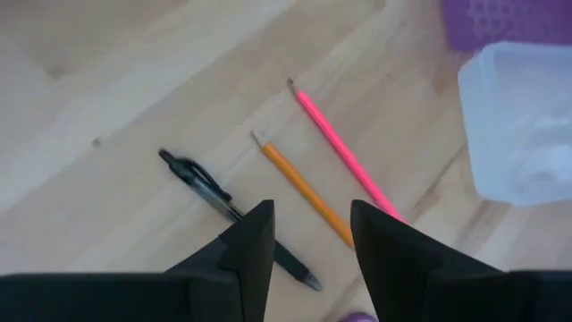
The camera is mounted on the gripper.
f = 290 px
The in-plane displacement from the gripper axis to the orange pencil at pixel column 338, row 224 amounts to 2.6 centimeters right and 5.8 centimeters down.
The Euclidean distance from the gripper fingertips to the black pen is 10.7 centimeters.
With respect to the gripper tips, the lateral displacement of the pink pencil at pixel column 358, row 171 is 4.3 centimeters right.
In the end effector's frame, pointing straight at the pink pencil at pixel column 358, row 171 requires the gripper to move down.
